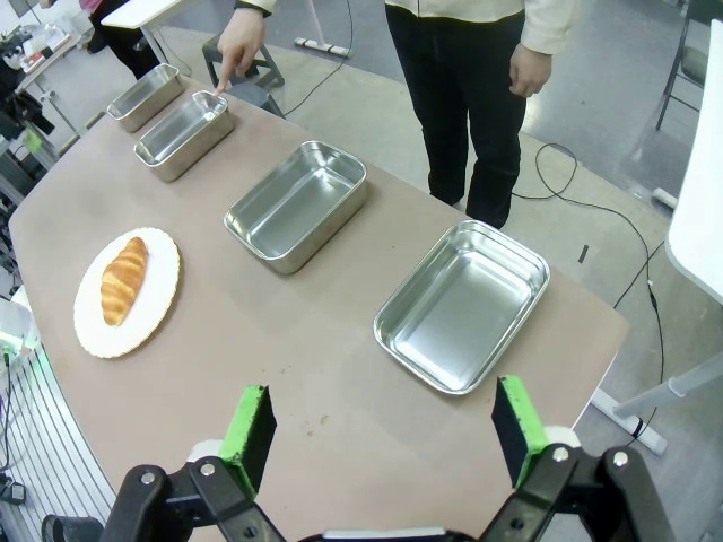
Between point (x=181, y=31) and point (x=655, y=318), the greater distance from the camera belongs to point (x=181, y=31).
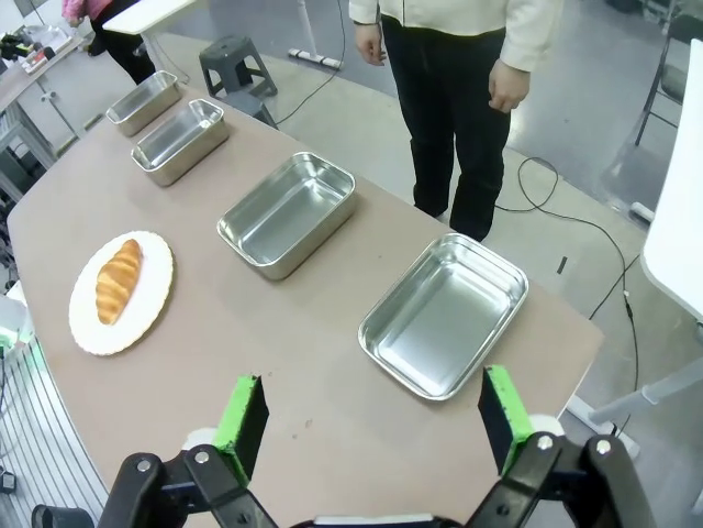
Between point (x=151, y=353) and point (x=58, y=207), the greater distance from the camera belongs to point (x=58, y=207).
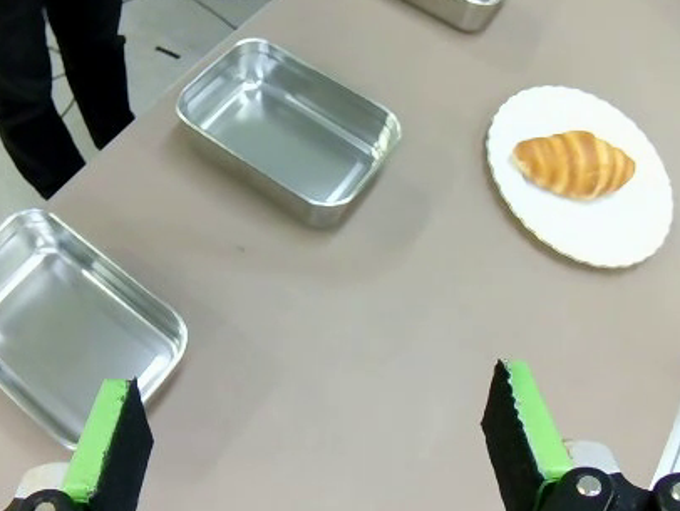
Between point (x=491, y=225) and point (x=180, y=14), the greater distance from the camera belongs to point (x=180, y=14).
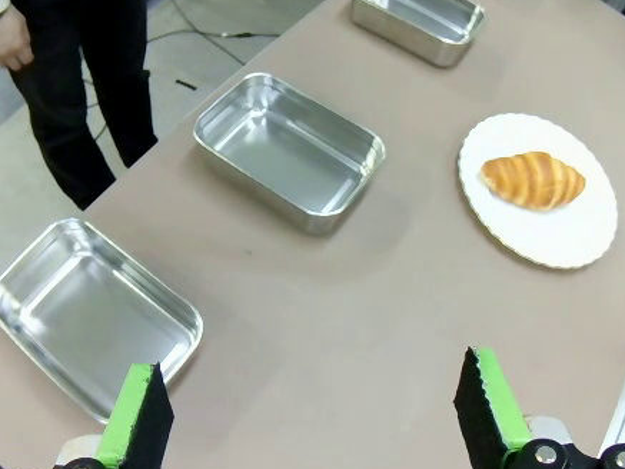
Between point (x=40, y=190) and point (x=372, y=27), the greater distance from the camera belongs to point (x=40, y=190).
